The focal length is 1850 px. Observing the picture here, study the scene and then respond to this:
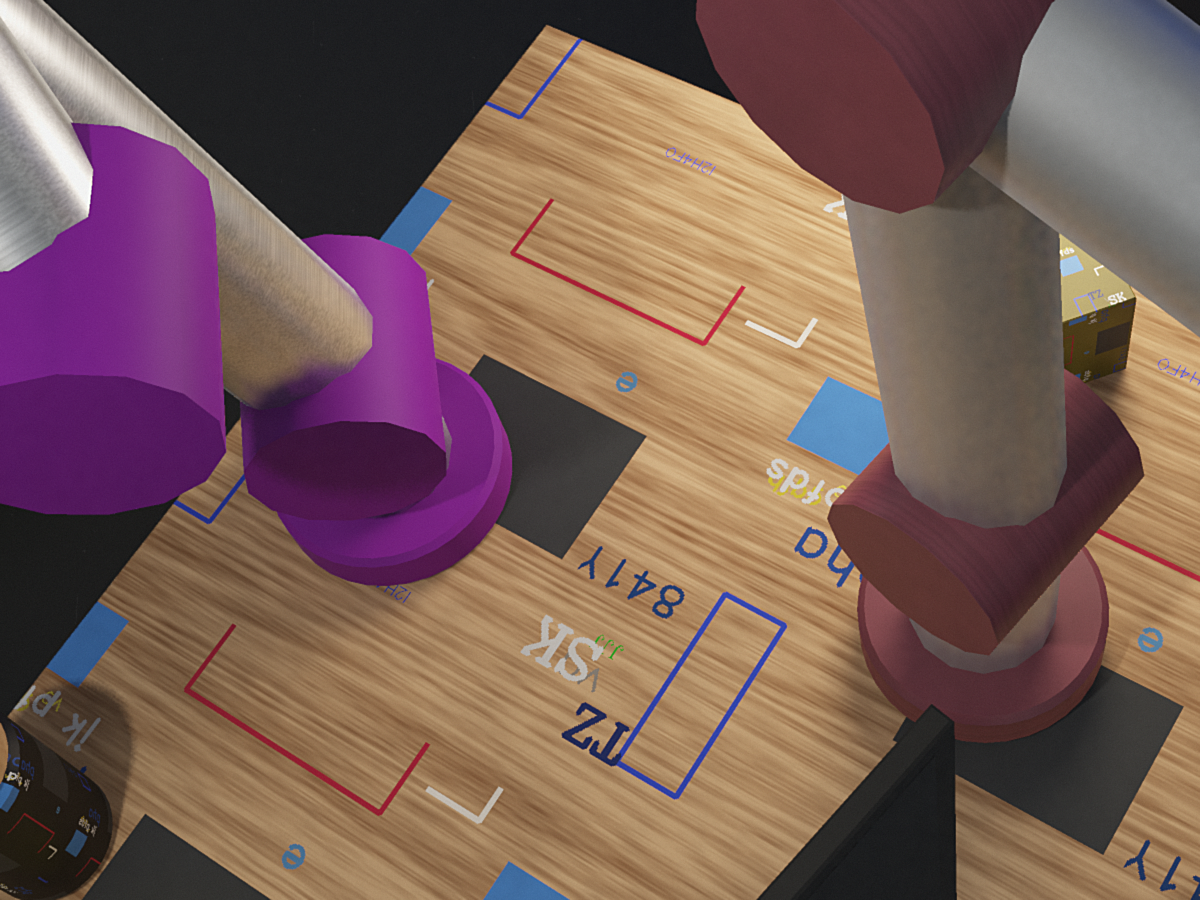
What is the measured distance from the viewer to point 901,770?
501 millimetres

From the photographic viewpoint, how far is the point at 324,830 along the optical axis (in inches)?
40.60

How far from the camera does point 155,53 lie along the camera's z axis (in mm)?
2536

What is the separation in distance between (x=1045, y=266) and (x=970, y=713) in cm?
34.8

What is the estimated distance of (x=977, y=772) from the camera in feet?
3.23

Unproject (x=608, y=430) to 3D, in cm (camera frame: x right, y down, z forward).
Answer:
(0.5, -1.2, 111.9)

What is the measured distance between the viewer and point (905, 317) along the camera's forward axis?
695 millimetres

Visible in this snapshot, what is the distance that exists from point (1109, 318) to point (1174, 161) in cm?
47.1

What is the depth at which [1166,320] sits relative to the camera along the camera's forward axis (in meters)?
1.09

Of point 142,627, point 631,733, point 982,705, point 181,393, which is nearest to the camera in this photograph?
point 181,393

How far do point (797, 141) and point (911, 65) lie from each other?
0.08 metres

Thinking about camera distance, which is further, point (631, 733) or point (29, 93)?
point (631, 733)

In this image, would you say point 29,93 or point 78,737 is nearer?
point 29,93

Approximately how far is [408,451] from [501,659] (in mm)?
151

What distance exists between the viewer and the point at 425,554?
41.96 inches

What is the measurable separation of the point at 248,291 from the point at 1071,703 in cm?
47.4

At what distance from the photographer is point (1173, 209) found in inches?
22.37

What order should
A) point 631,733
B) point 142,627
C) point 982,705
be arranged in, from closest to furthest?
point 982,705 < point 631,733 < point 142,627

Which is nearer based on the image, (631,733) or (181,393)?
(181,393)

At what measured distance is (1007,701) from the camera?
0.96 metres

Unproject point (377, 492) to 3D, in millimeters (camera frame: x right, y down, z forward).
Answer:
(-122, 23, 1015)

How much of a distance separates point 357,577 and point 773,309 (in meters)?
0.30

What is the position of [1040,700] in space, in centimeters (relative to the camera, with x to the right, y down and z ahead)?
(22.8, 13.0, 96.0)
